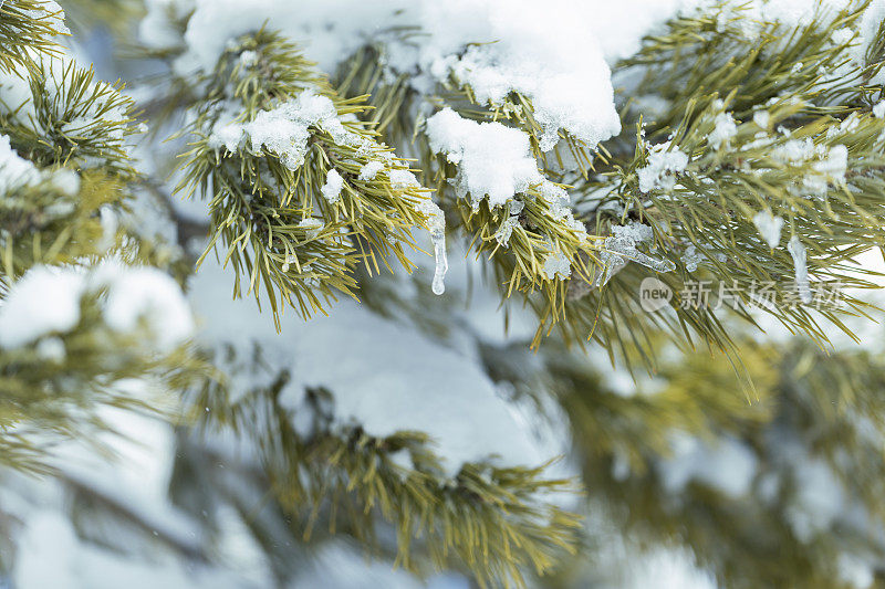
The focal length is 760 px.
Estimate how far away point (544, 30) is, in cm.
44.0
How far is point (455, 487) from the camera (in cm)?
54.3
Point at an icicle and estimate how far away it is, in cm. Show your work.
Position in the image: (437, 242)
Endpoints: (430, 200), (444, 292)
Apparent size = √((444 - 430)² + (292 - 200)²) = 93 px
Real size ≈ 4.9 cm
Distance from the camera = focal length · real size / apparent size = 760 · 4.9 / 93 = 40.0 cm
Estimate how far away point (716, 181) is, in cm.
37.1
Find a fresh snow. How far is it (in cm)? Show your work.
Position in the image: (485, 157)
Endpoints: (428, 119), (531, 187)
Apparent size = √((531 - 428)² + (187 - 119)²) = 123 px
Real size ≈ 6.5 cm
Distance from the camera = focal length · real size / apparent size = 760 · 6.5 / 123 = 40.2 cm
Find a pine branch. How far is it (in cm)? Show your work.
Position in the image: (297, 179)
Endpoints: (221, 58), (354, 285)
Apparent size = √((354 - 221)² + (285 - 58)²) = 263 px
Real size ≈ 14.2 cm
Distance from the camera = focal length · real size / apparent size = 760 · 14.2 / 263 = 41.0 cm
